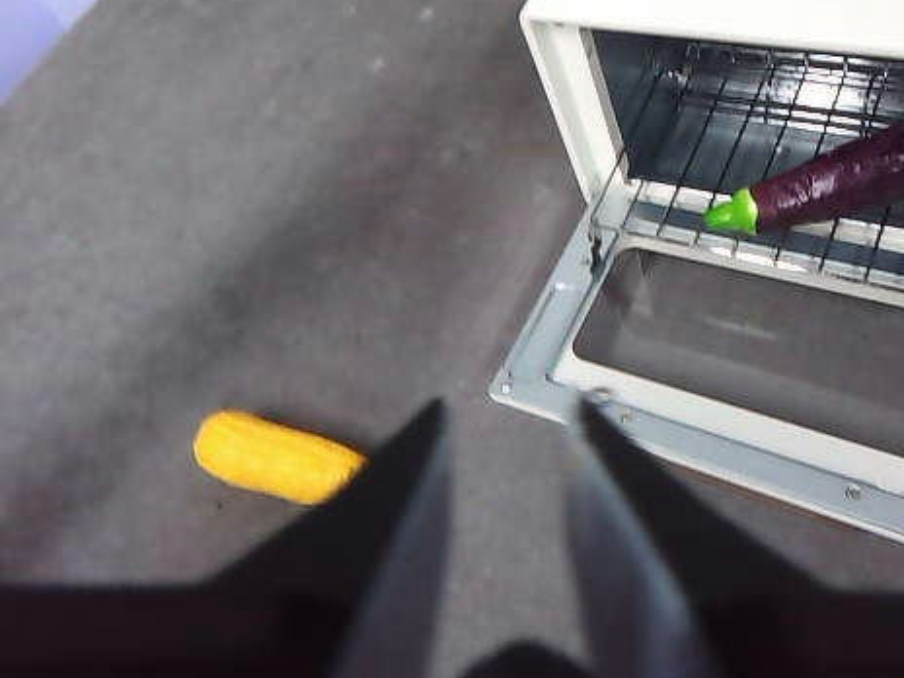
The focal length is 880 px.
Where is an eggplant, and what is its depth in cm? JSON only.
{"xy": [879, 164], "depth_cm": 44.9}
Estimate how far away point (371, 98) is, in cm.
76.3
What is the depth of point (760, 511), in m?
0.48
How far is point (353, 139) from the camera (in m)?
0.74
